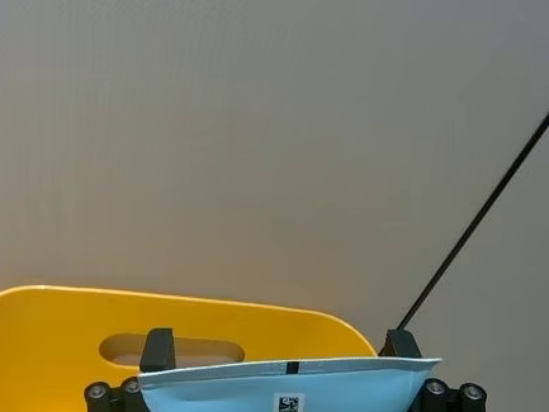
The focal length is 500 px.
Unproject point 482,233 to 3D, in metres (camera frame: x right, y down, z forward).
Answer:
(0.099, 0.014, 0.243)

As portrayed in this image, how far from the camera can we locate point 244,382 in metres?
0.138

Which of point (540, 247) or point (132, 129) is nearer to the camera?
point (132, 129)

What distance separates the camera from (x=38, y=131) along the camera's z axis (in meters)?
0.190

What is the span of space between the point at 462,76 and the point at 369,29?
0.041 metres

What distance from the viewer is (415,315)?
281mm

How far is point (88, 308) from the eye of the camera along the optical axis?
242 millimetres

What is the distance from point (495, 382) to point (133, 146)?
282 millimetres

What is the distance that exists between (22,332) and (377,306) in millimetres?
187

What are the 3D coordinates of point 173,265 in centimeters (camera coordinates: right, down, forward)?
(-5.0, 3.0, 24.3)

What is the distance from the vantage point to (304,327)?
0.275 metres

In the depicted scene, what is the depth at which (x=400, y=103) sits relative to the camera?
0.196 meters

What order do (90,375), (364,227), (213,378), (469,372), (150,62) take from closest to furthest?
(213,378) < (150,62) < (364,227) < (90,375) < (469,372)

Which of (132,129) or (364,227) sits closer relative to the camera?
(132,129)

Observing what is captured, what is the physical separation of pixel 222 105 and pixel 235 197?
4.4 cm

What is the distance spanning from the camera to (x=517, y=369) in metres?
0.323

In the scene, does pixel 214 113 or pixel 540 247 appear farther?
pixel 540 247

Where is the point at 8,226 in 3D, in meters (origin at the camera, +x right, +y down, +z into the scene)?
(-0.120, 0.009, 0.218)

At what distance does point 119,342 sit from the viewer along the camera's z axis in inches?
10.56

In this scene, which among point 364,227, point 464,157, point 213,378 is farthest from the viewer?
point 364,227

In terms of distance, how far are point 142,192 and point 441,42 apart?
0.426 ft

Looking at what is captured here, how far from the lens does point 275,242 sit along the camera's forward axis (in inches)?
9.38

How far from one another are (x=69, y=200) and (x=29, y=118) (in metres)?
0.041
